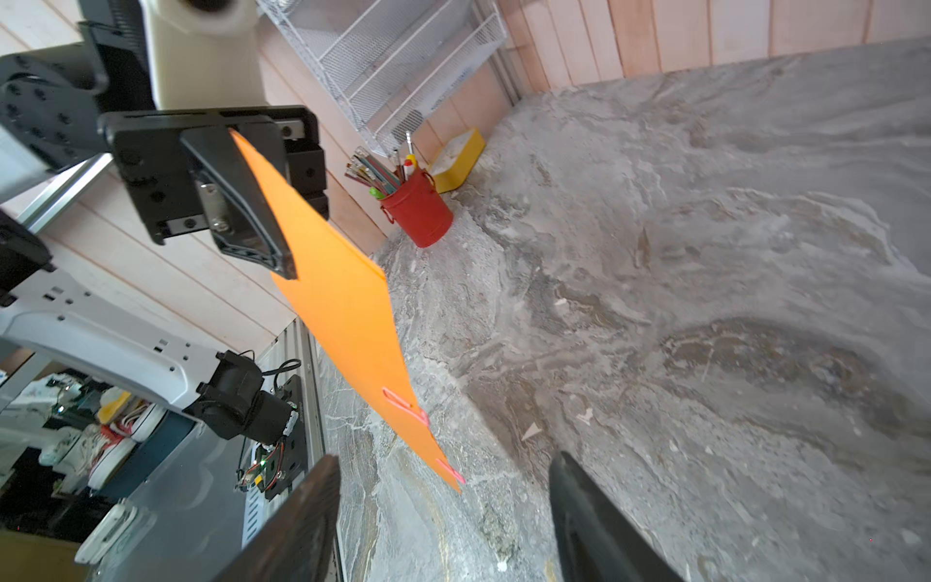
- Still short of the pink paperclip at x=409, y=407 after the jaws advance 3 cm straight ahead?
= yes
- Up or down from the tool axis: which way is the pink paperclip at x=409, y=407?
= down
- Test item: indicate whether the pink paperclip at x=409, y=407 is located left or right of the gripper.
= left
